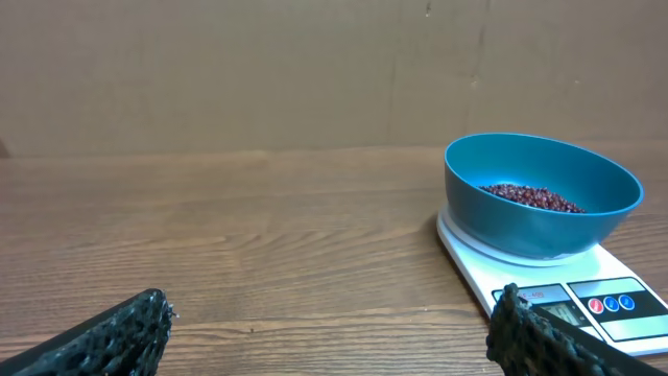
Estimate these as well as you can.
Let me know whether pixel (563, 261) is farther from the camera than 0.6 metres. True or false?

False

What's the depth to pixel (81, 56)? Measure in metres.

0.518 metres

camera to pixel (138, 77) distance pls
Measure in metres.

0.540 metres

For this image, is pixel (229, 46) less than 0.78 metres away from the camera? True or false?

True

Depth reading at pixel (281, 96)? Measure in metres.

0.576 metres

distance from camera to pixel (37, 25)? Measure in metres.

0.493 metres

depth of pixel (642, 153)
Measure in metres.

0.598 metres

